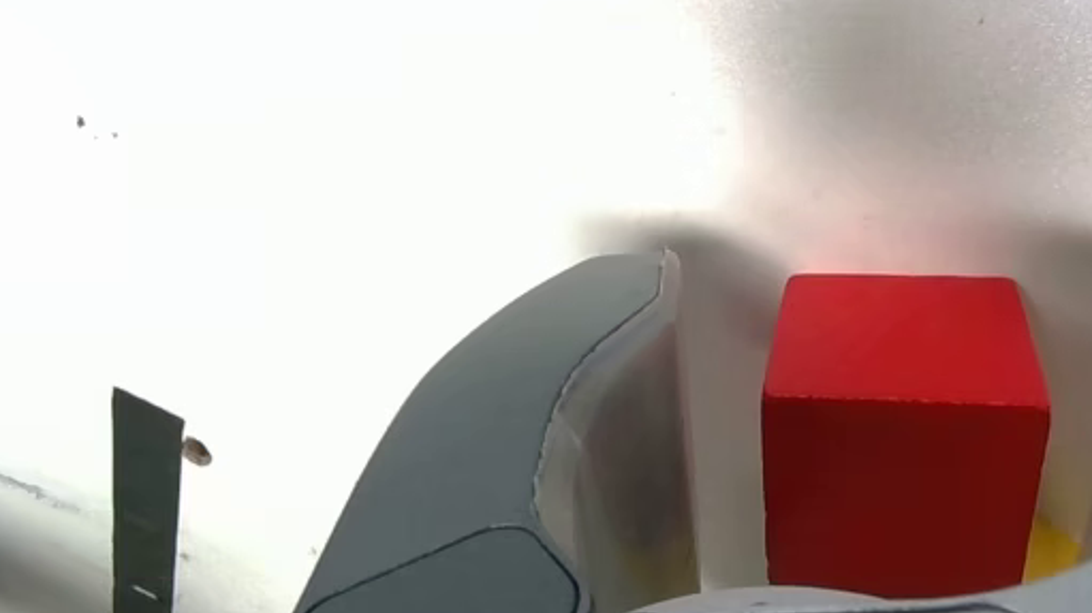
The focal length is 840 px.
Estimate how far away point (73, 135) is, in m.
0.173
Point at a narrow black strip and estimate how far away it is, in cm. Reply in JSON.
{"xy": [142, 552], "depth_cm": 24.4}
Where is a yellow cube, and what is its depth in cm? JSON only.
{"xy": [1048, 552], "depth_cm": 16.8}
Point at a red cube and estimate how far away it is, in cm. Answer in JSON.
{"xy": [909, 434], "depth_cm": 12.0}
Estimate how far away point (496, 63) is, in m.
0.146
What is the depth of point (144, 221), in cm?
18.1
